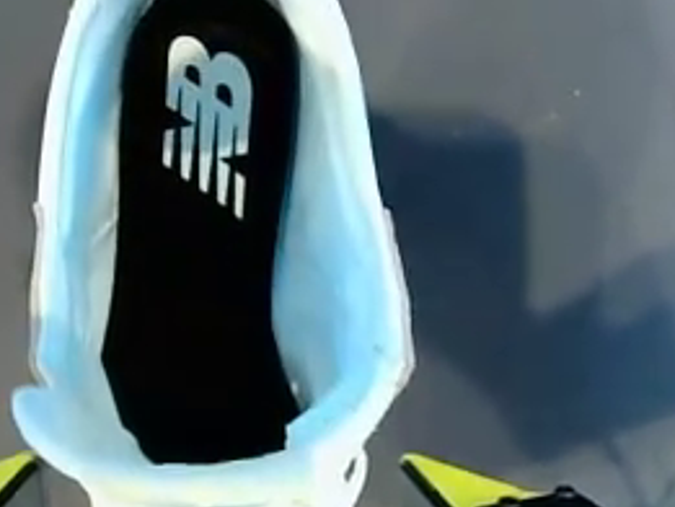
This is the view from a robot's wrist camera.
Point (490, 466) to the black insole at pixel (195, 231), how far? ~0.194 metres.
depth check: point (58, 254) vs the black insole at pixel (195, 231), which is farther The black insole at pixel (195, 231).
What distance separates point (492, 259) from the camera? ~0.245 metres.
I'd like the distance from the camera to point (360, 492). ~0.251 metres.
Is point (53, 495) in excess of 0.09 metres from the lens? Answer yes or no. Yes.
